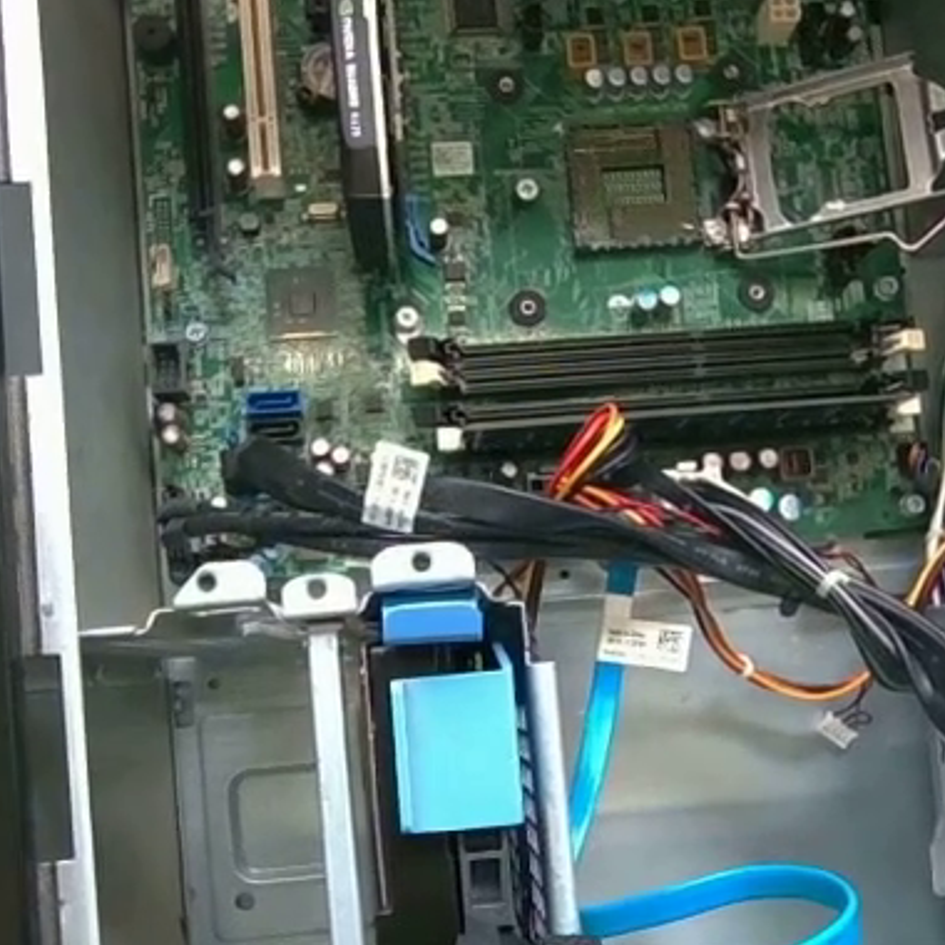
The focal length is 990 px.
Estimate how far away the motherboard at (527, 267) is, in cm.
31.8
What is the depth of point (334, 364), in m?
0.310
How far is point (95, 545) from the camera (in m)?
0.239
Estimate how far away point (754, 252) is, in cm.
31.8
